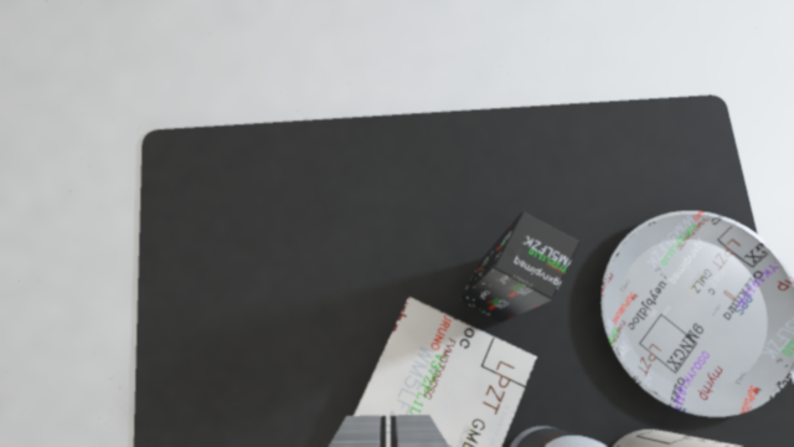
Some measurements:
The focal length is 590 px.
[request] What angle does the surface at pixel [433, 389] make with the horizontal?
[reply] 0°
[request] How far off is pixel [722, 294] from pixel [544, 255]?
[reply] 20 cm
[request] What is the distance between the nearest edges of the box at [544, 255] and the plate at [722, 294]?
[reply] 5 cm
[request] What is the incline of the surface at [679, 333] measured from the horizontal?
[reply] 0°
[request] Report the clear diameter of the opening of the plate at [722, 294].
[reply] 14 cm
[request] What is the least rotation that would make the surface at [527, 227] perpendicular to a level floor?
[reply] 90°
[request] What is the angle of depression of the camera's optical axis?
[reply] 75°
